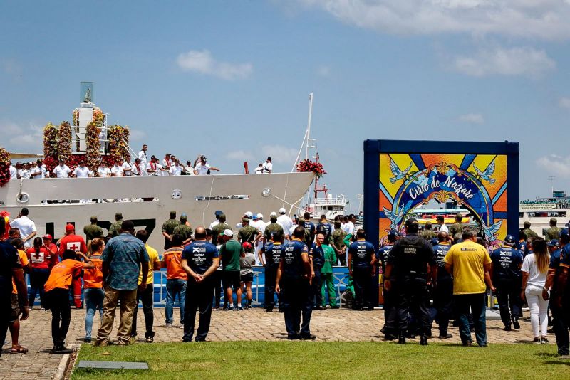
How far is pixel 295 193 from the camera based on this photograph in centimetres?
2928

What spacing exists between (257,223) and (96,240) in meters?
9.63

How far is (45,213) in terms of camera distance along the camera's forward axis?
26938 mm

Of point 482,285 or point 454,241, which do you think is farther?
point 454,241

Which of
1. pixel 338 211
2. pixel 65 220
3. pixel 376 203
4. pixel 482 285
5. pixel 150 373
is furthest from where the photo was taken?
pixel 338 211

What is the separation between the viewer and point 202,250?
11656mm

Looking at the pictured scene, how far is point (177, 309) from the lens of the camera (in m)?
17.1

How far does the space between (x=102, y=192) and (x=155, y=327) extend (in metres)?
14.5

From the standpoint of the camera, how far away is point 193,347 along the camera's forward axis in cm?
1077

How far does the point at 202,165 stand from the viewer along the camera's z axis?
94.1 feet

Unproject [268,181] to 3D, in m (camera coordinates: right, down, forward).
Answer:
(-0.63, -0.33, 28.95)

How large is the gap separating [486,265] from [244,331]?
14.3 ft

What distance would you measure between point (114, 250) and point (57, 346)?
1.51 metres

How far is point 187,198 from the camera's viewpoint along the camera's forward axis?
92.5 feet

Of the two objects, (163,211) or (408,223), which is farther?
(163,211)

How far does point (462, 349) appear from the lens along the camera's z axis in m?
10.8

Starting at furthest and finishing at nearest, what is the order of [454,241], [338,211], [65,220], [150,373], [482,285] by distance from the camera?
[338,211]
[65,220]
[454,241]
[482,285]
[150,373]

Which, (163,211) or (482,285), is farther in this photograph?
(163,211)

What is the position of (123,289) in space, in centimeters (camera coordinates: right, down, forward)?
(-229, 141, 1095)

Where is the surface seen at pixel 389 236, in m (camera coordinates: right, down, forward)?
(1.88, 0.84, 13.96)

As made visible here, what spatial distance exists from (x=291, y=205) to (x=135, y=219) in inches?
231

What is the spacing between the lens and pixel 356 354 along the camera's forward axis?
10.0 meters

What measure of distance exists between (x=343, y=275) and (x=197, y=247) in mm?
6915
